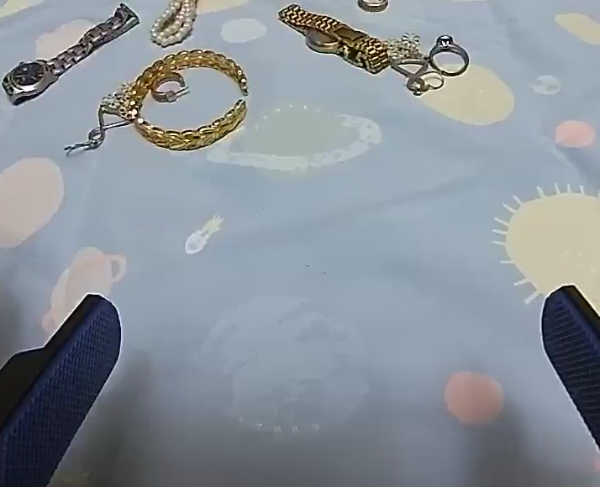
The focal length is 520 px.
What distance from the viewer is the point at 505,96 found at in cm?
22.4

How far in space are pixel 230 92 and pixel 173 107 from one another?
0.028 m

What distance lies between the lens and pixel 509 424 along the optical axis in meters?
0.151

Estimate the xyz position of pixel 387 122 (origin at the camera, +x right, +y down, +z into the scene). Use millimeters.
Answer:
(38, -52, 219)

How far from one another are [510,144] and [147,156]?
0.517ft

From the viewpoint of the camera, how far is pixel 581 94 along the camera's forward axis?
0.223 m

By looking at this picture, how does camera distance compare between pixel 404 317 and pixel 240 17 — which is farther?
pixel 240 17

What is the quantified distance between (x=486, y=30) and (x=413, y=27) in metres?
0.041

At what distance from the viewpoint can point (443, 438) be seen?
151mm

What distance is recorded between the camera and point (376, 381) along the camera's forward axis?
0.533 ft

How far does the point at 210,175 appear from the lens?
20.8 cm

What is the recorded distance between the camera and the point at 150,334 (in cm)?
17.4

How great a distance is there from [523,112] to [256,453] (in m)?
0.184

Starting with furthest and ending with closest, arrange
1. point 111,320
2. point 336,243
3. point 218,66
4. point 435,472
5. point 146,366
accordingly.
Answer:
point 218,66 > point 336,243 > point 146,366 > point 435,472 > point 111,320

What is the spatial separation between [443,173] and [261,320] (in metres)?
0.094

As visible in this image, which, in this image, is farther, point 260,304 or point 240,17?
point 240,17

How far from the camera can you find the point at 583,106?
0.219m

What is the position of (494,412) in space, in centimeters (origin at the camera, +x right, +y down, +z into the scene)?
(6.1, 5.7, 15.3)

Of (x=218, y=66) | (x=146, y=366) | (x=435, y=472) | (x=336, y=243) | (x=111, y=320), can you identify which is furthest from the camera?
(x=218, y=66)

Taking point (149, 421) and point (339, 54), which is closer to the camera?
point (149, 421)

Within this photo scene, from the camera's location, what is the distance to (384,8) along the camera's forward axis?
0.861ft

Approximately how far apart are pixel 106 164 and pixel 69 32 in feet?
0.380

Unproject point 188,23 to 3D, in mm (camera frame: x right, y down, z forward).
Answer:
(-62, -117, 258)
